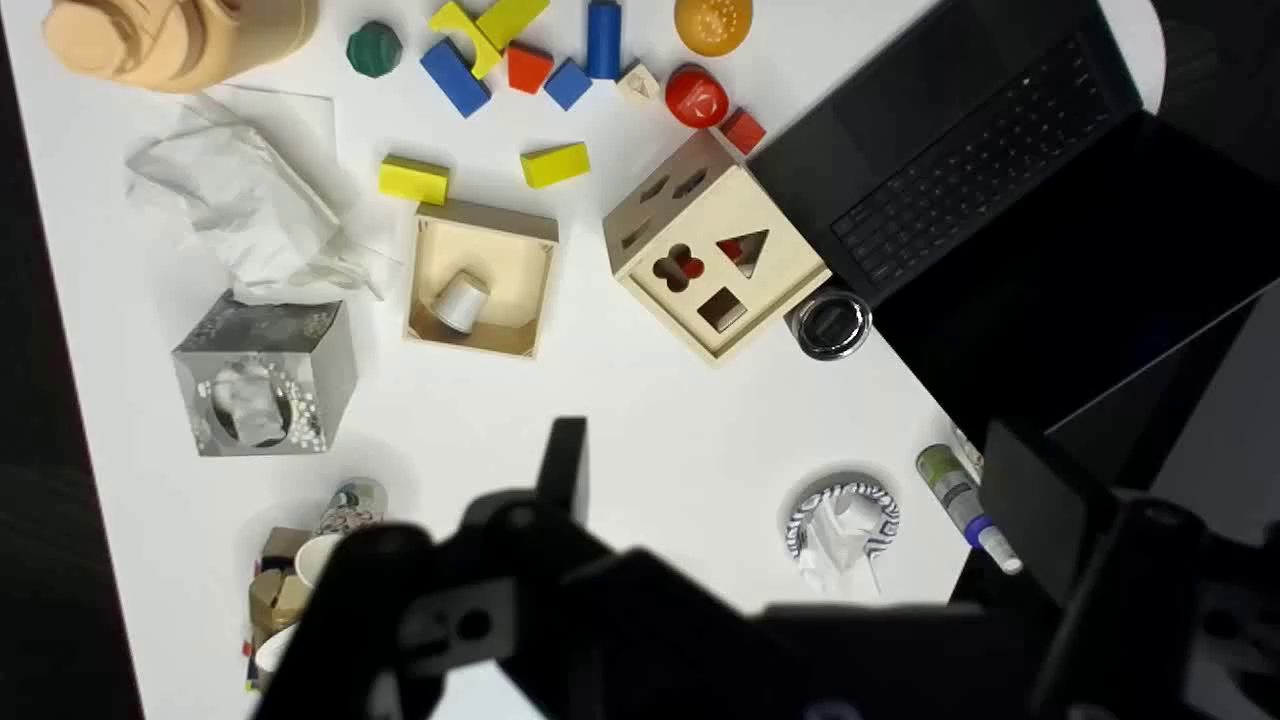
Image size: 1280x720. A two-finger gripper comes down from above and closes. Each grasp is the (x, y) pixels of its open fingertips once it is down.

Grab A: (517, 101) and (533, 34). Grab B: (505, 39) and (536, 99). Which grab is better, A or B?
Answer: A

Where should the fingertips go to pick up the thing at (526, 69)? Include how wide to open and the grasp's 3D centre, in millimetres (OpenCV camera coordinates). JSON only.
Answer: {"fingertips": [[491, 56], [564, 77]], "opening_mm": 67, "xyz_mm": [-105, -265, 660]}

